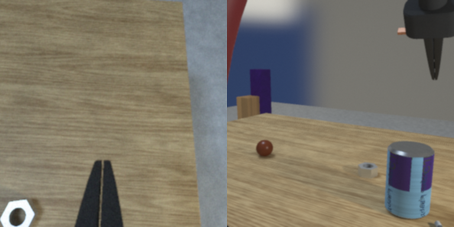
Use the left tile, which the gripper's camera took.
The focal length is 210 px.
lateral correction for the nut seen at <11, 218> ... Left.
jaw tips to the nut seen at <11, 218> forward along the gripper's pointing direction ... 10 cm.
